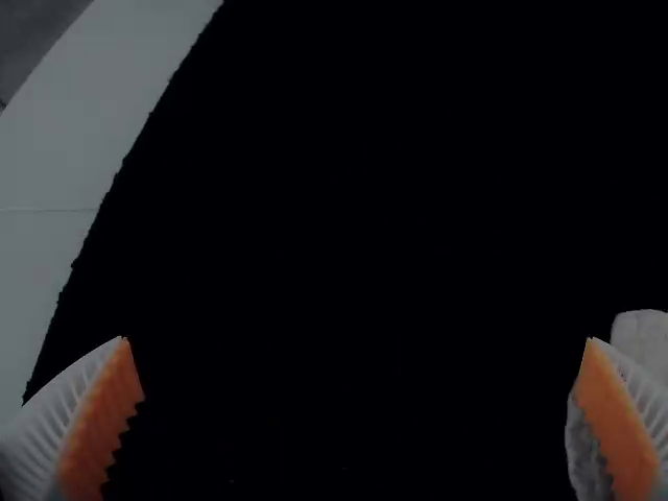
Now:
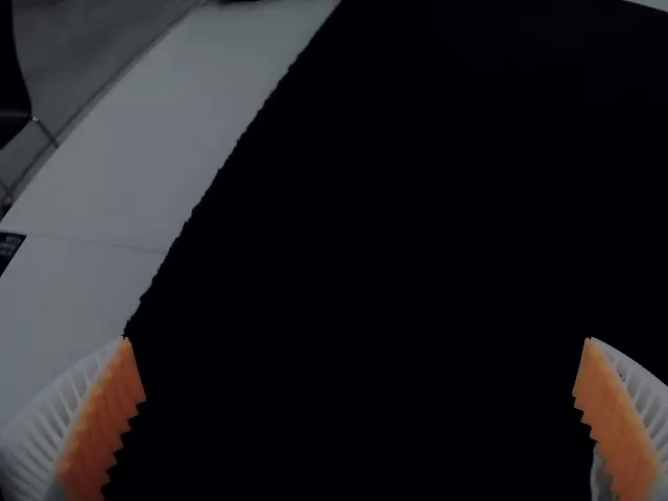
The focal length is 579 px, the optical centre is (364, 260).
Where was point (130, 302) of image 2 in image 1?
[62, 272]
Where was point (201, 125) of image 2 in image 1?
[138, 70]
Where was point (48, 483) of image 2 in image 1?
on the gripper
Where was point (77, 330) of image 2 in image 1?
[15, 310]
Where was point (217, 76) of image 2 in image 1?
[155, 19]
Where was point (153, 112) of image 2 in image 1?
[90, 64]
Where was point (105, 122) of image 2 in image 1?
[43, 84]
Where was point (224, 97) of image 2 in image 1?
[162, 38]
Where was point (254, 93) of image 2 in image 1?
[193, 29]
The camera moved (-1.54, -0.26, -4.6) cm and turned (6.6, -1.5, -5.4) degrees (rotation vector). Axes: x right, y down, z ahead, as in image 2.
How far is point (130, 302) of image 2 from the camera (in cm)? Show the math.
Match in image 1: (62, 272)
Lens distortion: too large to triangulate
Depth ≈ 32.7 cm
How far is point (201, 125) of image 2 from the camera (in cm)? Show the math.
Match in image 1: (138, 70)
Lens distortion: too large to triangulate
Depth ≈ 45.6 cm
